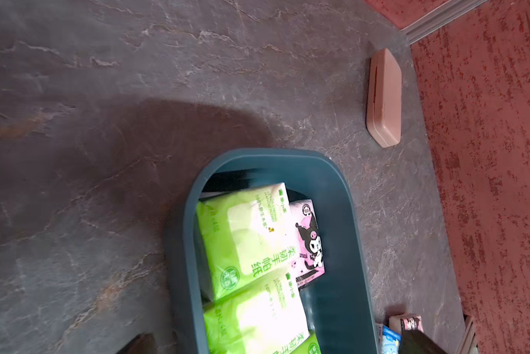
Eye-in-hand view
What is the real-world size of the plain pink case at its longest (m)? No need to be exact. Leave out the unit. 0.17
depth of the plain pink case
In m, please. No need to be exact. Leave out the unit. 0.44
